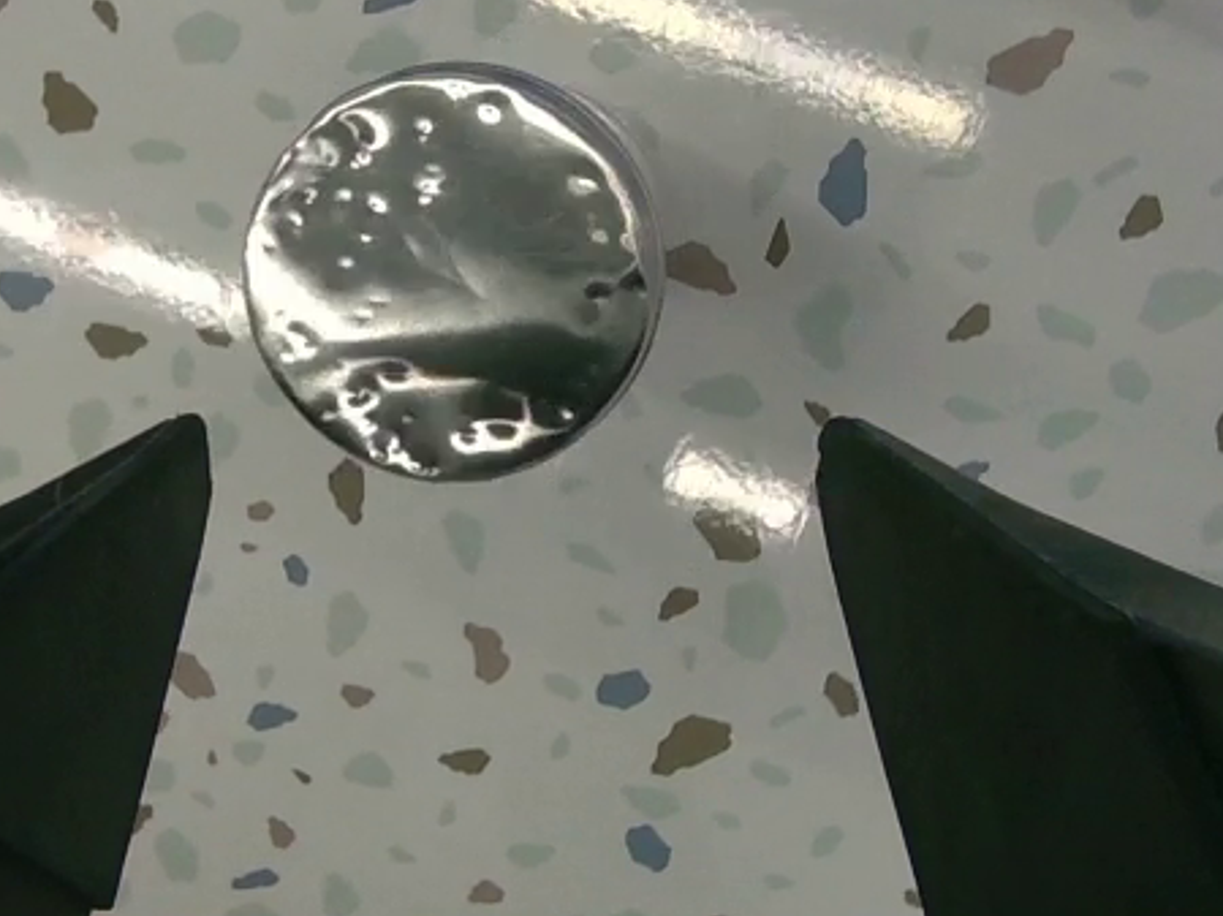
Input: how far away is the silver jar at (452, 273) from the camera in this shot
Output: Maybe 14.2 cm.
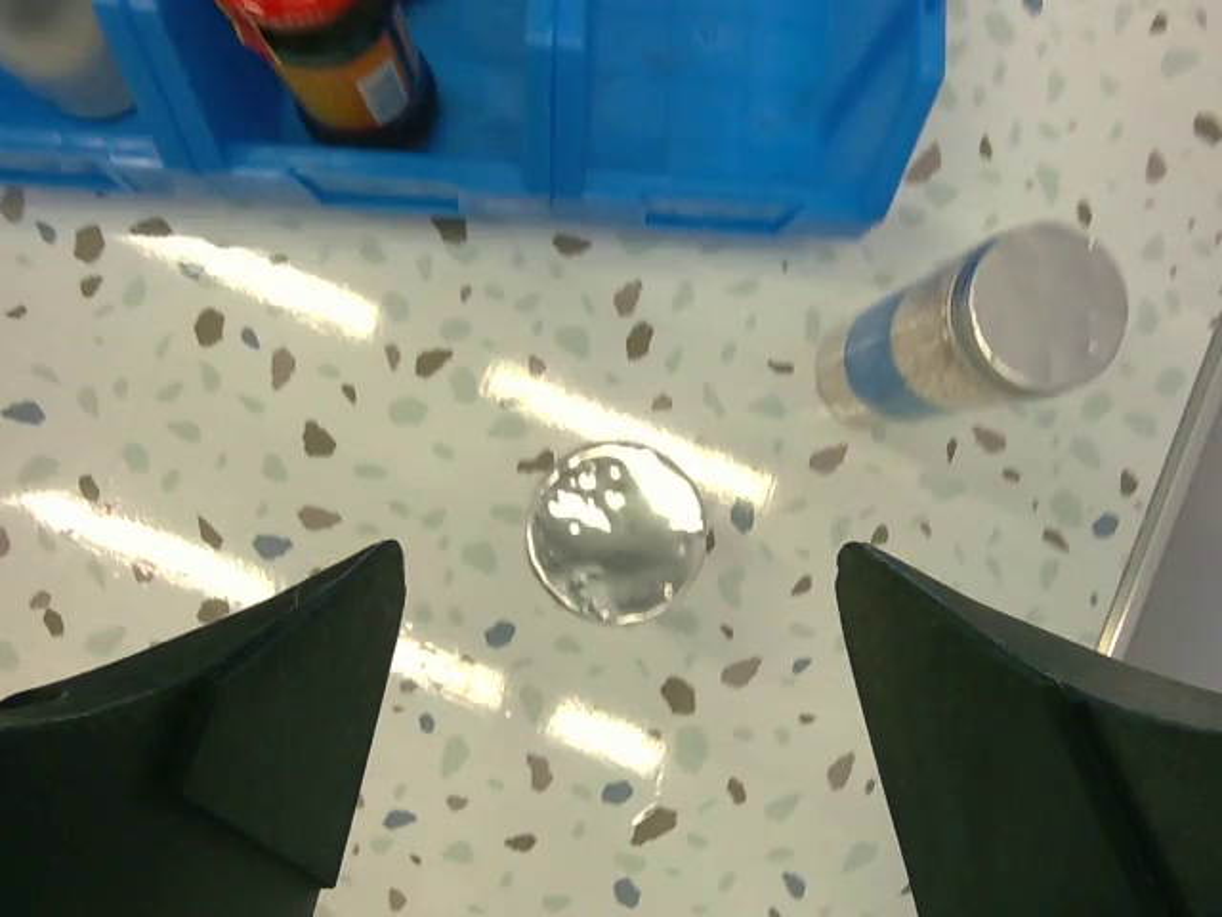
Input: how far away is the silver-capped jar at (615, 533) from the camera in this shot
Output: Maybe 23.4 cm.
